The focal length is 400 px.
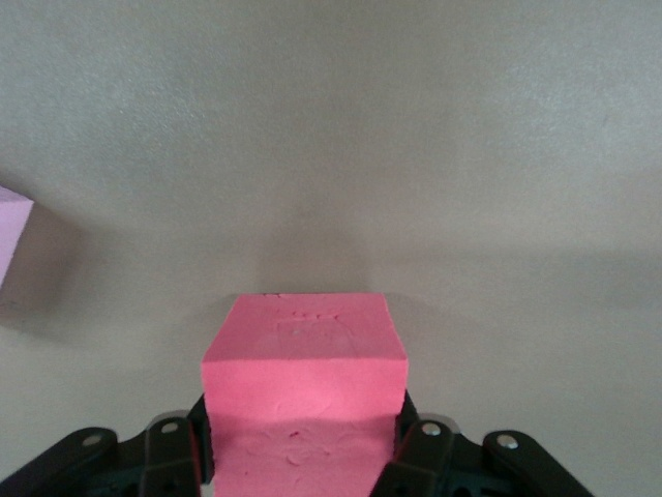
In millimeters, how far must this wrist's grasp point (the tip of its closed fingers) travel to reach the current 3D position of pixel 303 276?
53

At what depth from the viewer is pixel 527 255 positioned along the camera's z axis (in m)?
0.176

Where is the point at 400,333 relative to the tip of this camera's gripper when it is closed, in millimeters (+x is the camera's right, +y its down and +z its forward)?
(41, -26, 18)

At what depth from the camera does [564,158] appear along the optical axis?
0.169 meters

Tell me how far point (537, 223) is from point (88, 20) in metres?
0.205

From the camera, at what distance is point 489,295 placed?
17.9 centimetres

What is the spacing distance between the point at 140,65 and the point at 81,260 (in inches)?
3.45

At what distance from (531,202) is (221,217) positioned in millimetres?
134

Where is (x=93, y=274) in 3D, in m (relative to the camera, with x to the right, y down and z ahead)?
(-0.107, 0.010, 0.178)

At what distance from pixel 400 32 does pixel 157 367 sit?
179mm

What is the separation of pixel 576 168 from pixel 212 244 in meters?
0.160

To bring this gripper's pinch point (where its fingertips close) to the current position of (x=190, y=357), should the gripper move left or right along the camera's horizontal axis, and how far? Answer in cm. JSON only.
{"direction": "left", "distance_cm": 5.5}

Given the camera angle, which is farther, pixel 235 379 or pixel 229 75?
pixel 229 75

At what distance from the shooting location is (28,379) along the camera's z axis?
186 millimetres

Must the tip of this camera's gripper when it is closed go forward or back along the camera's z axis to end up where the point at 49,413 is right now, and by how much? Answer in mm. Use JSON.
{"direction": "forward", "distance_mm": 24}

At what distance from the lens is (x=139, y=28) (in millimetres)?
161

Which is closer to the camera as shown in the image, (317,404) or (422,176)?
(317,404)

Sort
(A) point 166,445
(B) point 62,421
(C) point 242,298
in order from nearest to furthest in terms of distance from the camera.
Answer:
1. (A) point 166,445
2. (C) point 242,298
3. (B) point 62,421

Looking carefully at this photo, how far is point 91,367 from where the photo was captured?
0.184 m

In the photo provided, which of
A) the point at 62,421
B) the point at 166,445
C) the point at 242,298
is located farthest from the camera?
the point at 62,421

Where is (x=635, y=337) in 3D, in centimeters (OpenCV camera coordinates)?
(13.8, 3.8, 18.2)

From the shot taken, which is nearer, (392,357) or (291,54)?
(392,357)

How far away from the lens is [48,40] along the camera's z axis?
162 millimetres

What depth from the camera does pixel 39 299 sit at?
180 millimetres

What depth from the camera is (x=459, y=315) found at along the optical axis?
0.180 m

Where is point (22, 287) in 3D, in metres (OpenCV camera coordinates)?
(-0.141, 0.015, 0.179)

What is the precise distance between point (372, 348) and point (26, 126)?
170 mm
